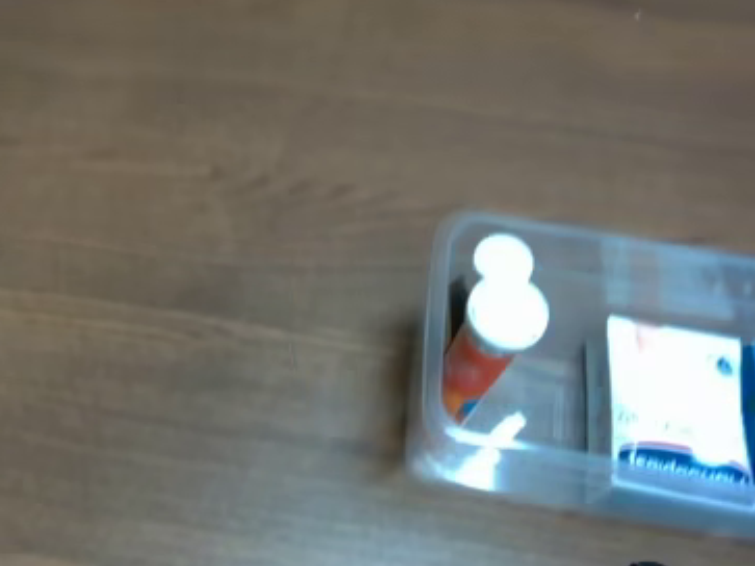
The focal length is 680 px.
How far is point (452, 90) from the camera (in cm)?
54.2
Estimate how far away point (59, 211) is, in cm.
46.5
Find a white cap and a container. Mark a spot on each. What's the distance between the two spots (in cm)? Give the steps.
White cap: pixel (508, 304), depth ≈ 28.6 cm
Container: pixel (518, 456), depth ≈ 31.3 cm
Gap in the image plane ≈ 7.0 cm
Depth gap = 31.3 - 28.6 = 2.7 cm
Distance = √(gap in the image plane² + depth gap²) = √(7.0² + 2.7²) = 7.5 cm
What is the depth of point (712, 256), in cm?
35.5
